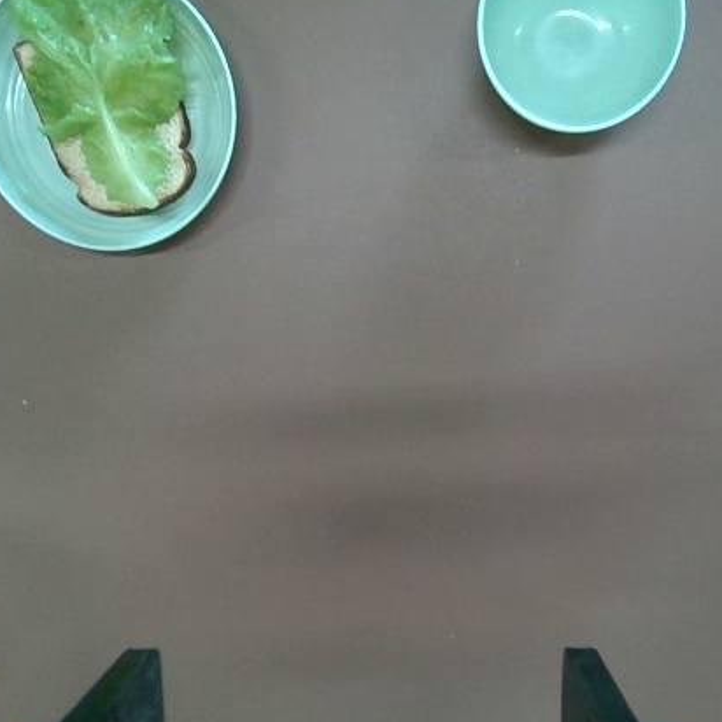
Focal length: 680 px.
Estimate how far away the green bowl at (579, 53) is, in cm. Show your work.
Physical size: about 13.3 cm
Edge pixels: (481, 56), (677, 56)
Apparent size = 677 - 481 = 196 px
Distance from the camera = focal length * physical size / apparent size = 680 * 13.3 / 196 = 46.1 cm
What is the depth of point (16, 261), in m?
0.539
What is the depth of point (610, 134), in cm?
50.1
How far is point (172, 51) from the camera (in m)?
0.497
